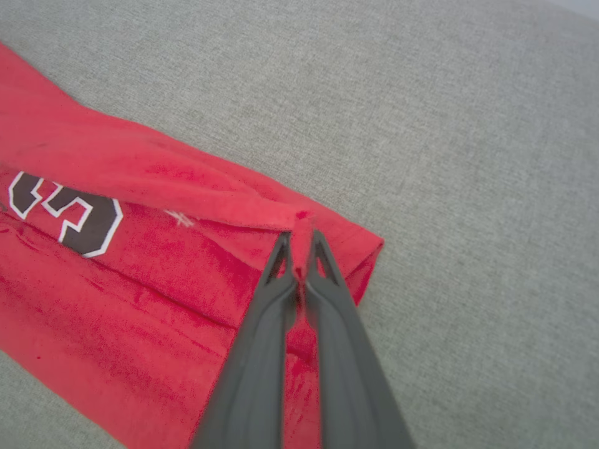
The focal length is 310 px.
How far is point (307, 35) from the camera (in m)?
0.220
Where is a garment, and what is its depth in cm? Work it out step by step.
Position in the image: (89, 234)
Endpoints: (15, 359), (142, 126)
Size in pixels = √((142 − 15)² + (359 − 126)²) = 265 px
Actual size ≈ 14.8 cm
Distance = focal length × actual size / size in pixels = 310 × 14.8 / 265 = 17.3 cm
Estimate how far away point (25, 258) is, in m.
0.170
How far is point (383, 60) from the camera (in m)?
0.212
